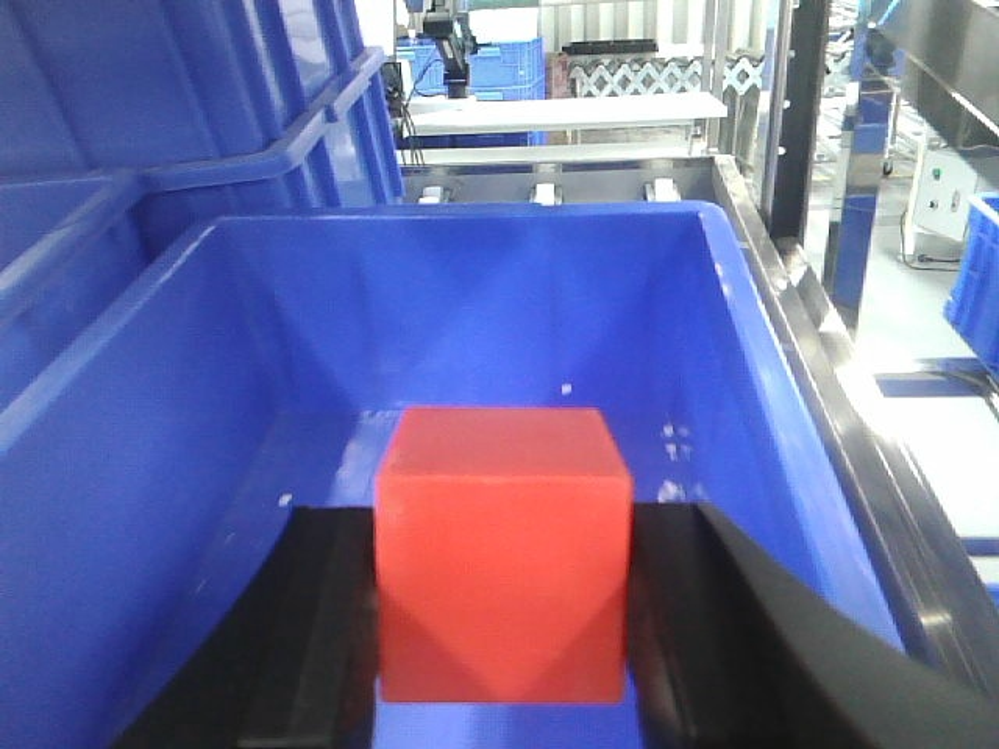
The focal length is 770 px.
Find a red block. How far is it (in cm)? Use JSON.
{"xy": [503, 529], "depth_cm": 10.5}
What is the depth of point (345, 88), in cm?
70.7
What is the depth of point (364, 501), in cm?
54.0
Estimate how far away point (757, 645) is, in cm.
8.3
